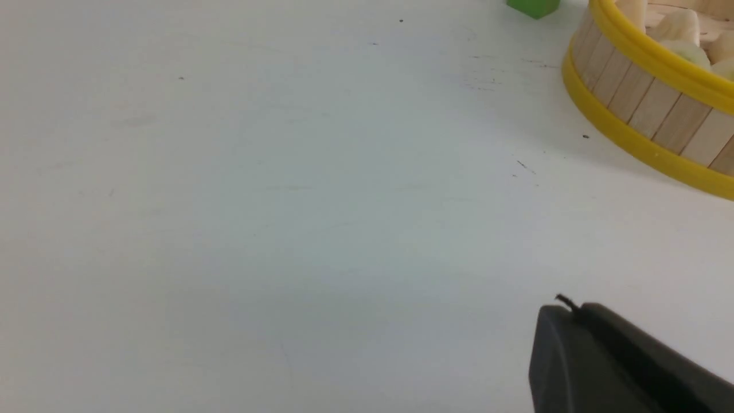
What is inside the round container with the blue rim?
The rim is yellow, not blue; it holds pale, rounded items.
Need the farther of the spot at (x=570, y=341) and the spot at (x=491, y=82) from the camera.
The spot at (x=491, y=82)
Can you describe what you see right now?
A mostly bare, pale, scuffed tabletop with part of a round, yellow-rimmed container holding pale items at the upper right, a bit of a green object at the top edge, and a dark gripper at the lower right.
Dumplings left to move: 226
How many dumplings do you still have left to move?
I still have 226 dumplings left to move.
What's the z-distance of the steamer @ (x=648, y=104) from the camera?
Approximately 31.5 centimetres
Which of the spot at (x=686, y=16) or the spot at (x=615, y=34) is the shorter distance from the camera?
The spot at (x=615, y=34)
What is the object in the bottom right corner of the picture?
Your dark gripper
